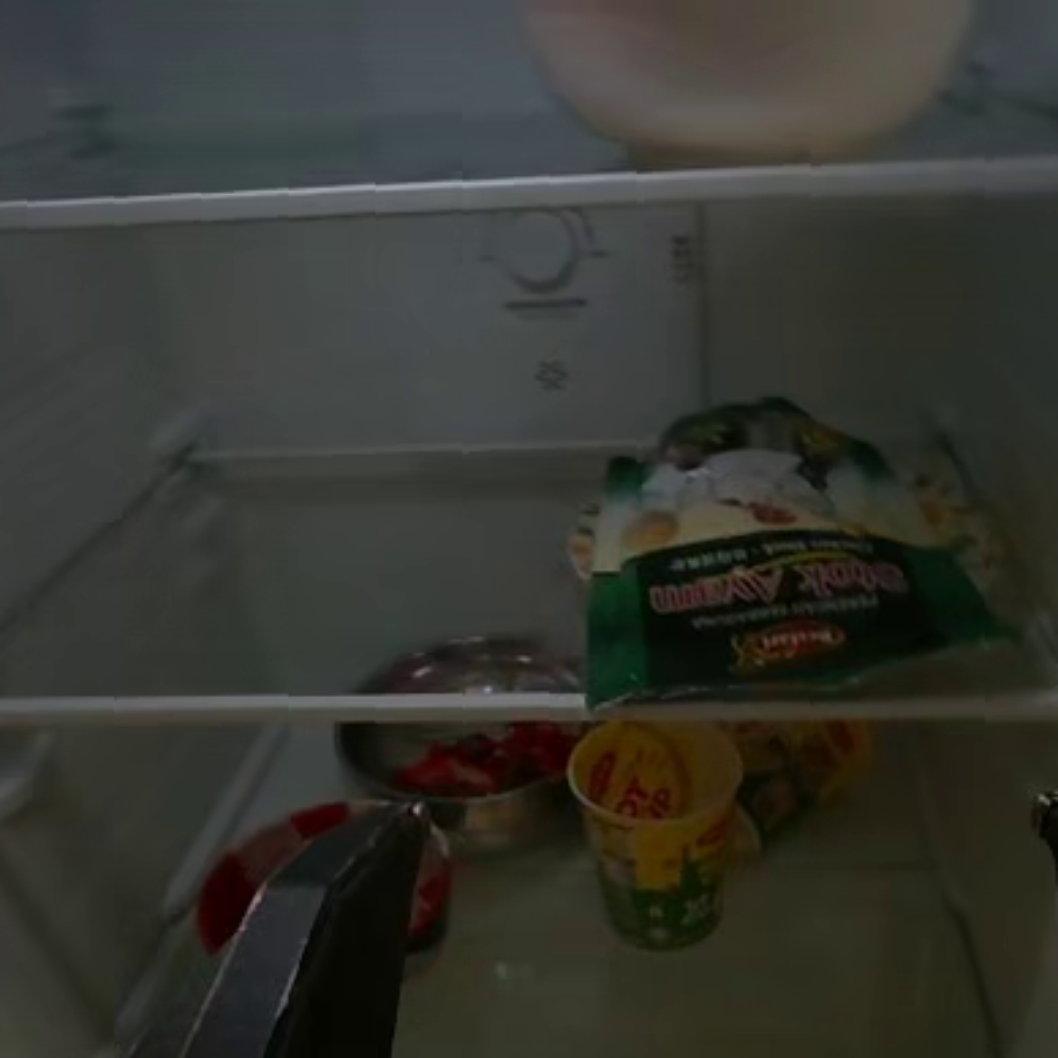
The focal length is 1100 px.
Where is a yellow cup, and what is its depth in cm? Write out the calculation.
Pixel: (656, 787)
Edge pixels: (588, 832), (733, 838)
Size in the image = √((733 - 588)² + (838 - 832)²) = 145 px
Physical size ≈ 7.1 cm
Depth = focal length · physical size / size in the image = 1100 · 7.1 / 145 = 53.9 cm
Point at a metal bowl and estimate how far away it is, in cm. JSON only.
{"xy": [518, 817], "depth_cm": 60.6}
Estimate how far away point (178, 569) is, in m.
0.615
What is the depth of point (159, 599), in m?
0.596
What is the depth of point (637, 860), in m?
0.531
